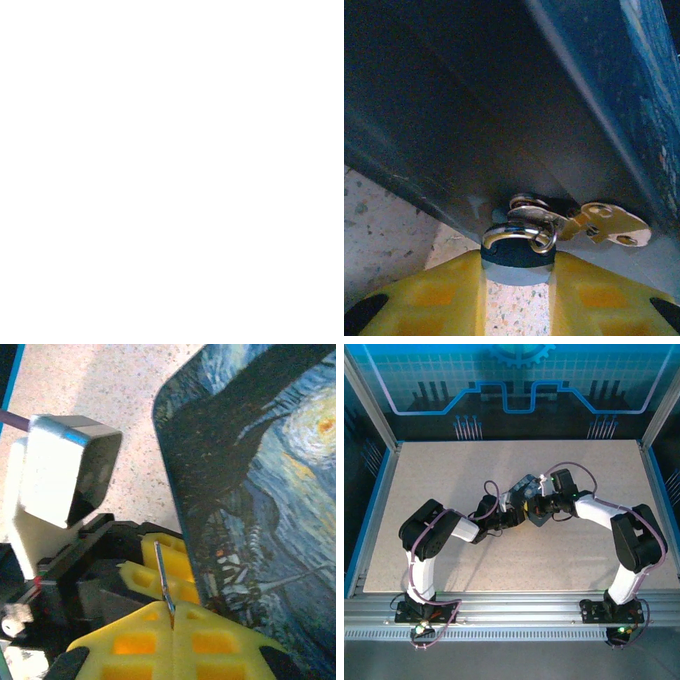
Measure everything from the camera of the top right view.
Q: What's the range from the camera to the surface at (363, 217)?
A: 8.1 cm
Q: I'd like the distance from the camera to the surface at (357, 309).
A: 5.8 cm
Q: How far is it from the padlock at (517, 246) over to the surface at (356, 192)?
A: 5.1 cm
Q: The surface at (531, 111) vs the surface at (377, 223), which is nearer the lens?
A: the surface at (531, 111)
